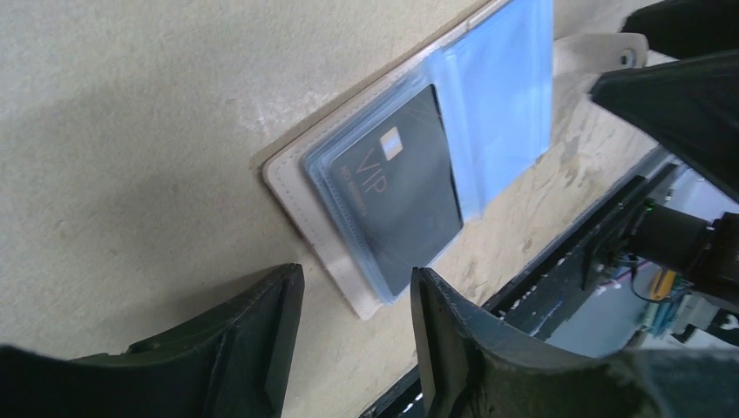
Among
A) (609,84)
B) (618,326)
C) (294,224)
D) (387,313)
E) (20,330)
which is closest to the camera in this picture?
(20,330)

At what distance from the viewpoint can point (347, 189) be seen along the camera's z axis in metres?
0.139

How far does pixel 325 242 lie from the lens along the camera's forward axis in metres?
0.156

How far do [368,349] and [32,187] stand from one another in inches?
6.59

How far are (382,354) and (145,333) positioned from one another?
13.6cm

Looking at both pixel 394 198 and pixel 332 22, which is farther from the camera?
pixel 394 198

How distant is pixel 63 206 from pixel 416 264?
13.9 centimetres

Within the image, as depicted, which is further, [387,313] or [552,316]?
[552,316]

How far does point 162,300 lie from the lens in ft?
0.398

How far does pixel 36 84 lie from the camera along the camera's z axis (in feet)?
0.270

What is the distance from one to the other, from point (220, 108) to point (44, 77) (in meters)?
0.039

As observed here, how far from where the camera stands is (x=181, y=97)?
10.1 cm

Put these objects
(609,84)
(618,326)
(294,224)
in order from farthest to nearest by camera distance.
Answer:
1. (618,326)
2. (609,84)
3. (294,224)

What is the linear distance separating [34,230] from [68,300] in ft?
0.076

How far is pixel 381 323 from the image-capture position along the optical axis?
20.9cm

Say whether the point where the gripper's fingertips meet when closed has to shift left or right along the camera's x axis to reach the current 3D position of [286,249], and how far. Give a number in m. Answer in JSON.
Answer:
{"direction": "left", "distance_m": 0.027}

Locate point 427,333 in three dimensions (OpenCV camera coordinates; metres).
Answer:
(0.015, 0.035, 0.110)

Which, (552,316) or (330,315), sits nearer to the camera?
(330,315)

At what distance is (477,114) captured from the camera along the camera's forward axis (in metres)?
0.174

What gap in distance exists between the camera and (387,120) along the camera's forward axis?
141 millimetres

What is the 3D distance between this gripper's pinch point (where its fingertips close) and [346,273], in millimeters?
24

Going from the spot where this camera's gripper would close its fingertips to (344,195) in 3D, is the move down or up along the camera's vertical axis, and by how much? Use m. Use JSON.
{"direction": "up", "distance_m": 0.031}

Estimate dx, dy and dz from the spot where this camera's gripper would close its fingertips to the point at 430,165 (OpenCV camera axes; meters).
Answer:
(0.032, -0.045, 0.017)

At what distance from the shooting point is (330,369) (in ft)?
0.644

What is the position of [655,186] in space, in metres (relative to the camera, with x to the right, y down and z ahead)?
(0.324, -0.030, 0.428)

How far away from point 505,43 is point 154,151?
15.0 centimetres

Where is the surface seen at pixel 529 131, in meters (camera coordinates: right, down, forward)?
(0.086, -0.045, 0.209)
